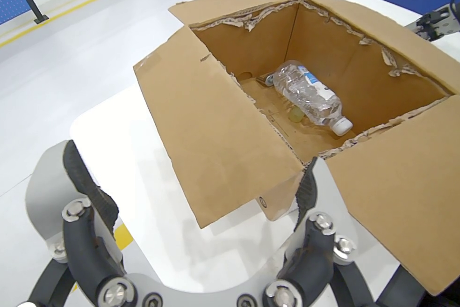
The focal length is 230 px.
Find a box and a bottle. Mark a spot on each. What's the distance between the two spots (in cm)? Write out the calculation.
Box: at (419, 170), depth ≈ 18.8 cm
Bottle: at (312, 99), depth ≈ 40.6 cm
Difference in the image plane ≈ 10.9 cm
Depth difference = 40.6 − 18.8 = 21.8 cm
Straight-line distance = √(difference in the image plane² + depth difference²) = √(10.9² + 21.8²) = 24.4 cm
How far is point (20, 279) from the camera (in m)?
0.900
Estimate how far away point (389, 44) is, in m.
0.300
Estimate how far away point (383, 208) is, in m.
0.172
